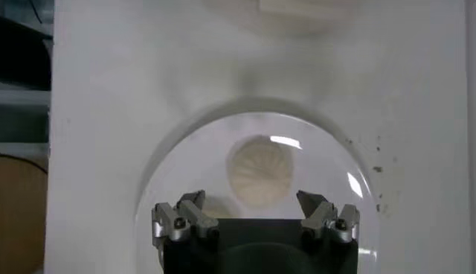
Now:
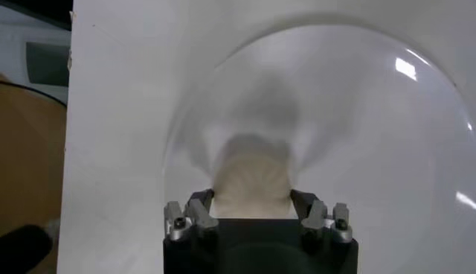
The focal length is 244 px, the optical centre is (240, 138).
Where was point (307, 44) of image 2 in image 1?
[236, 126]
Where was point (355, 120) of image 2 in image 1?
[280, 176]
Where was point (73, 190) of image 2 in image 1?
[54, 259]
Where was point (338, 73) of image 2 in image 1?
[262, 143]
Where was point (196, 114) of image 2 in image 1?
[156, 186]
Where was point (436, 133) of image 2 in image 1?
[340, 179]
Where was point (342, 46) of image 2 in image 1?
[262, 125]
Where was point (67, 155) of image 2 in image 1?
[48, 229]
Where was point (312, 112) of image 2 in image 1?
[247, 173]
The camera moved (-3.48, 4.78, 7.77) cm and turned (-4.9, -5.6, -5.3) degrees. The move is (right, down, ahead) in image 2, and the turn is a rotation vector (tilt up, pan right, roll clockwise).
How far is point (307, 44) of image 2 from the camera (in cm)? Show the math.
Match in image 1: (236, 126)
Lens distortion: small
Without the rotation = (236, 126) rotated by (4.9, 5.6, 5.3) degrees = (262, 106)
Shift in y = 106 - 44 = 62 px
Pixels from centre = 106 - 138 = -32 px
Depth = (focal length * move down - pixels from centre * move ahead) / shift = (244 * 4.78 - (-32) * 7.77) / 62 = (1166.32 - (-248.64)) / 62 = 1414.96 / 62 = 22.8 cm
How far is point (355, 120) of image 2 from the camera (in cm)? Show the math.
Match in image 1: (280, 176)
Lens distortion: small
Without the rotation = (280, 176) rotated by (4.9, 5.6, 5.3) degrees = (302, 160)
Shift in x = 302 - 355 = -53 px
Pixels from centre = 302 - 240 = 62 px
Depth = (focal length * move right - pixels from centre * move ahead) / shift = (244 * (-3.48) - 62 * 7.77) / (-53) = (-849.12 - 481.74) / (-53) = -1330.86 / (-53) = 25.1 cm
